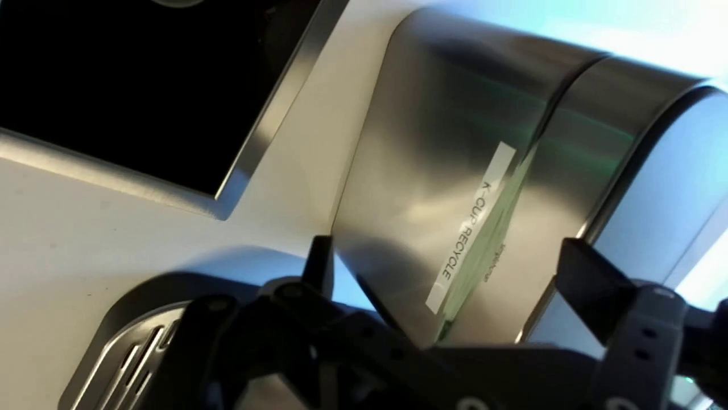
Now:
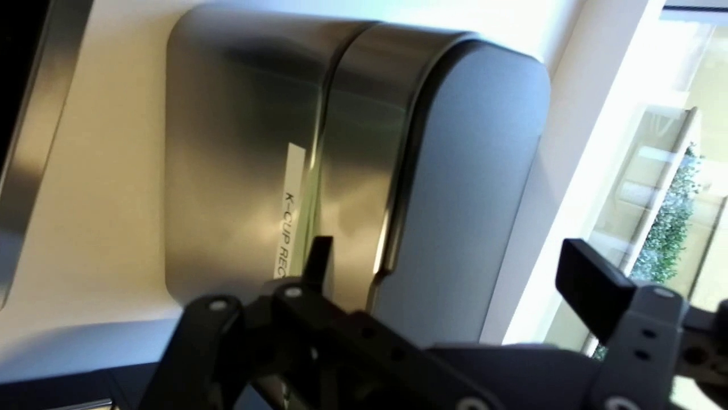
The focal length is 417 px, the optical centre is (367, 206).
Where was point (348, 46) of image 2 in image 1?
[581, 73]
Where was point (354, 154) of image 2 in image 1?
[566, 166]
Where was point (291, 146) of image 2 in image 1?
[502, 144]
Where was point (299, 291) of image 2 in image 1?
on the gripper
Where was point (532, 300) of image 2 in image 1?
hidden
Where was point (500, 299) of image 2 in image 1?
hidden
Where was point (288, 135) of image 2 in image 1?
[499, 136]
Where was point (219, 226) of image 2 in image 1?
[400, 199]
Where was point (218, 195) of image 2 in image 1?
[406, 173]
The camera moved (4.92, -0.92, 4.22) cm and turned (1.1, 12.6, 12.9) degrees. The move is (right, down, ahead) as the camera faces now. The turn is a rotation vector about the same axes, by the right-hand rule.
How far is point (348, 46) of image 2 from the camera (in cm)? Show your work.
In image 1: (581, 73)
Lens distortion: small
With the camera's turn undone = (581, 73) rotated by (-1.1, -12.6, -12.9) degrees = (445, 60)
Parallax in x = 445 - 348 = 97 px
Pixels from centre = 445 - 367 = 78 px
Depth = (focal length × move right - pixels from centre × move ahead) / parallax = (417 × 4.92 - 78 × 4.22) / 97 = (2051.64 - 329.16) / 97 = 1722.48 / 97 = 17.8 cm
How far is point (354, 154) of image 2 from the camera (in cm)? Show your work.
In image 1: (566, 166)
Lens distortion: small
With the camera's turn undone = (566, 166) rotated by (-1.1, -12.6, -12.9) degrees = (451, 146)
Parallax in x = 451 - 354 = 97 px
Pixels from centre = 451 - 367 = 84 px
Depth = (focal length × move right - pixels from centre × move ahead) / parallax = (417 × 4.92 - 84 × 4.22) / 97 = (2051.64 - 354.48) / 97 = 1697.16 / 97 = 17.5 cm
